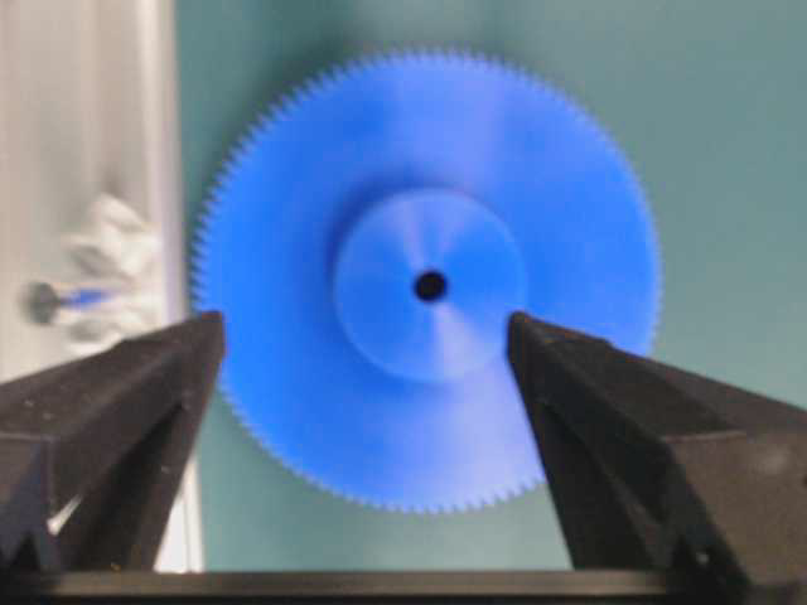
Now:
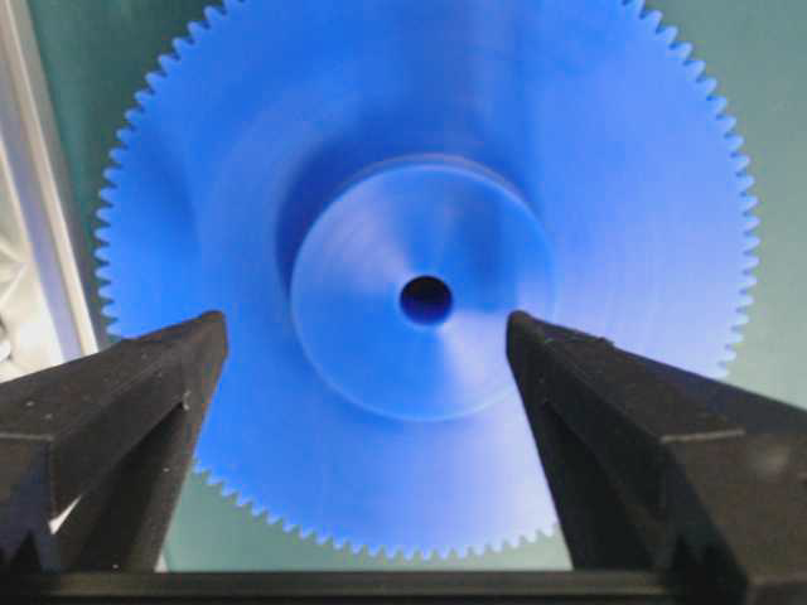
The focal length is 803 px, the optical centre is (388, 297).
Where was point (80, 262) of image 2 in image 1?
[184, 253]
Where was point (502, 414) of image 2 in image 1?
[481, 389]
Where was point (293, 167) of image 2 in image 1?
[345, 192]
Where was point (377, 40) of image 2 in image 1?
[409, 114]
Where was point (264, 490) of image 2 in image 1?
[295, 444]
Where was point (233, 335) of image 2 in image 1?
[289, 312]
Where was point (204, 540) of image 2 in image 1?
[235, 504]
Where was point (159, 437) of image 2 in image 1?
on the gripper
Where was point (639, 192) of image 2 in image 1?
[580, 227]
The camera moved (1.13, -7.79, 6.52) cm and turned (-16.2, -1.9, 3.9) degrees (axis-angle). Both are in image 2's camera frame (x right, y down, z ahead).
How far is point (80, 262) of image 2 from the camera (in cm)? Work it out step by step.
Match in image 1: (184, 253)
Lens distortion: small
Without the rotation = (184, 253) rotated by (16.2, 1.9, -3.9) degrees = (191, 31)
Parallax in y = 31 − 262 = -231 px
Pixels from centre = 31 − 297 = -266 px
Depth = (focal length × move down − pixels from centre × move ahead) / parallax = (803 × (-7.79) − (-266) × 6.52) / (-231) = (-6255.37 − (-1734.32)) / (-231) = -4521.05 / (-231) = 19.6 cm
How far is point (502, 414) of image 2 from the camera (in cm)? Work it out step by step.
Match in image 1: (481, 389)
Lens distortion: small
Without the rotation = (481, 389) rotated by (16.2, 1.9, -3.9) degrees = (508, 153)
Parallax in y = 153 − 414 = -261 px
Pixels from centre = 153 − 297 = -144 px
Depth = (focal length × move down − pixels from centre × move ahead) / parallax = (803 × (-7.79) − (-144) × 6.52) / (-261) = (-6255.37 − (-938.88)) / (-261) = -5316.49 / (-261) = 20.4 cm
